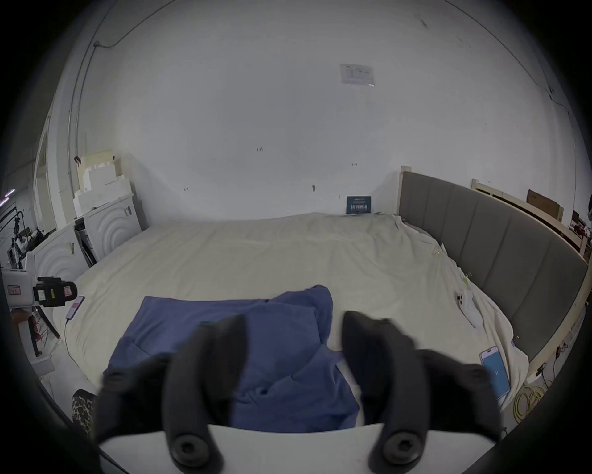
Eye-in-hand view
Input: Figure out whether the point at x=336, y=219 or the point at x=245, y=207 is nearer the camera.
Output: The point at x=336, y=219
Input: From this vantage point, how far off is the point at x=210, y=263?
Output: 665 mm
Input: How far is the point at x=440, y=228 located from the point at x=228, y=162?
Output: 1286 mm
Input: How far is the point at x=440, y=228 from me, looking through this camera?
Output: 595 mm
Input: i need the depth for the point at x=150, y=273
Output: 587 mm
